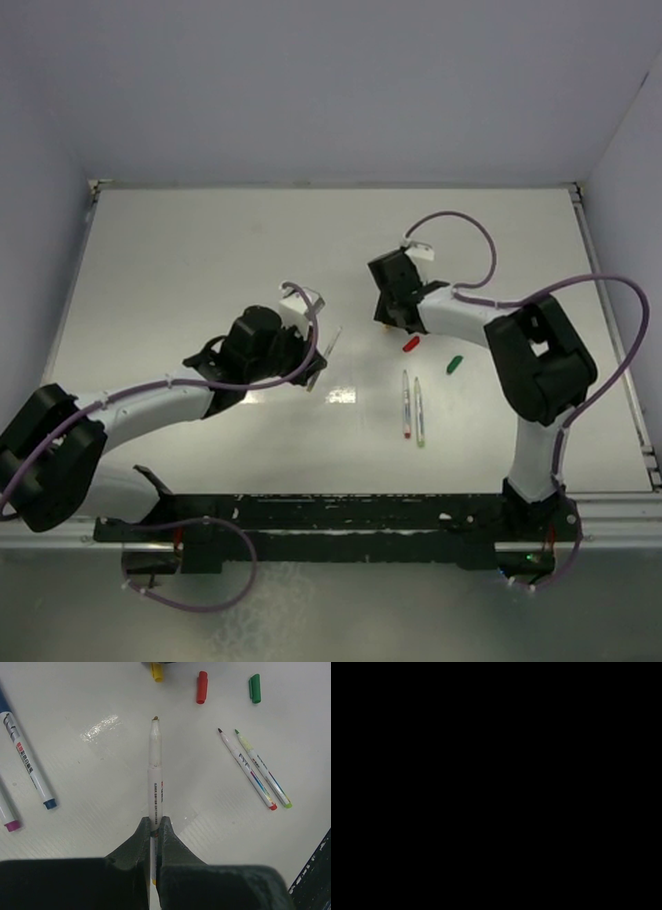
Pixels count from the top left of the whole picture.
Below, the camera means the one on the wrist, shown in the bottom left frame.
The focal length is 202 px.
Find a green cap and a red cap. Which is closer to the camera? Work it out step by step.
Green cap: at (254, 688), depth ≈ 29.0 cm
Red cap: at (201, 687), depth ≈ 25.9 cm
Depths: 25.9 < 29.0
Answer: red cap
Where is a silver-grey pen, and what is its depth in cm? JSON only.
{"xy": [155, 776], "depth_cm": 13.1}
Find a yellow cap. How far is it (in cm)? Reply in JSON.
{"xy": [156, 671], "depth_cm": 24.3}
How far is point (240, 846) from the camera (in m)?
0.257
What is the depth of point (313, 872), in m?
0.288
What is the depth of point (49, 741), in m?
0.202
